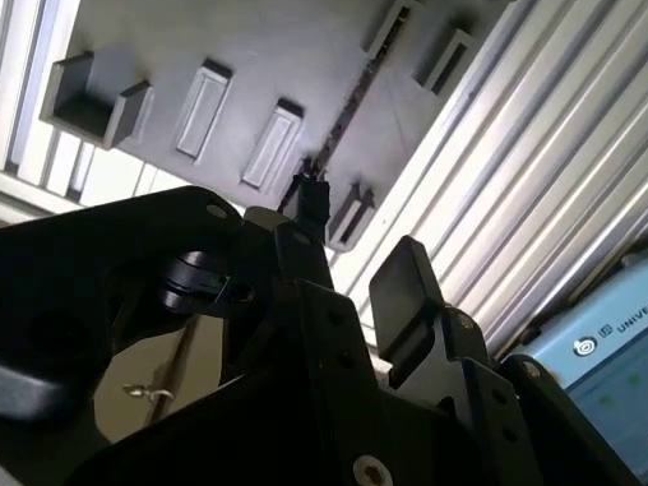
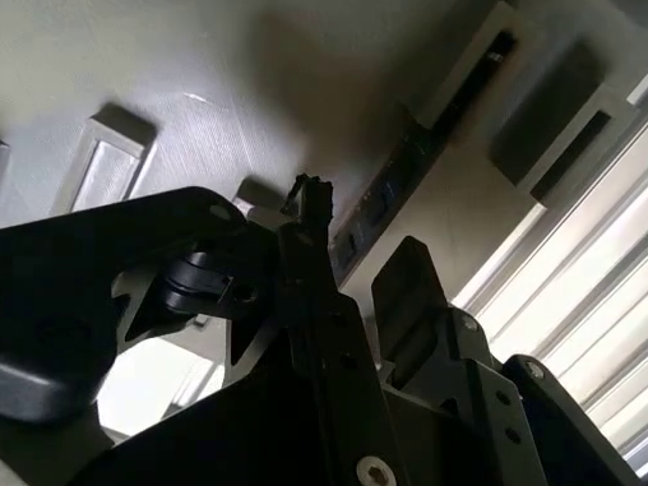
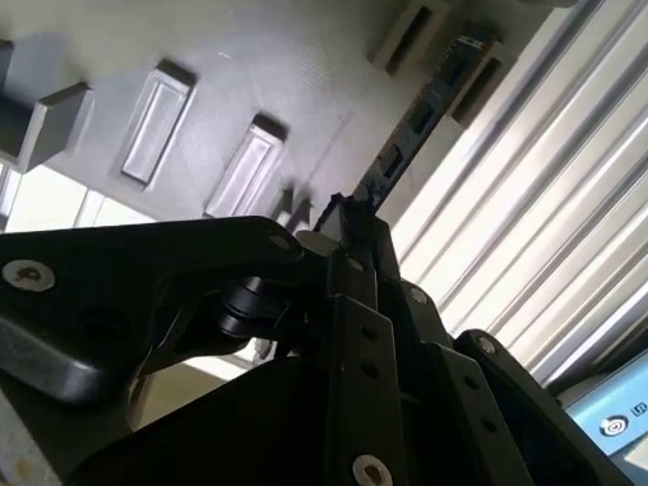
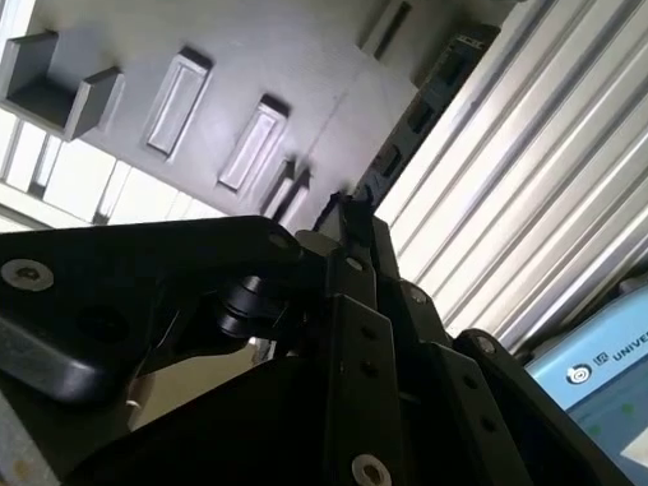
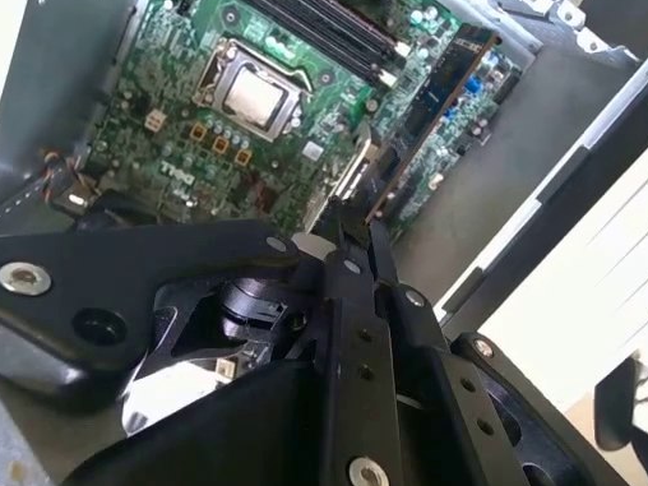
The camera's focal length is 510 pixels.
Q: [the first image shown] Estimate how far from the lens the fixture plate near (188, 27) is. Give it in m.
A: 0.284
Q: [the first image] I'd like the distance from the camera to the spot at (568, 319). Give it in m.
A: 0.347
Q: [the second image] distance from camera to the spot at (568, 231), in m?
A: 0.184
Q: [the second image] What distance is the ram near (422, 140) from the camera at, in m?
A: 0.146
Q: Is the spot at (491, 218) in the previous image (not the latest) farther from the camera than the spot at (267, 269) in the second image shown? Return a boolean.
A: true
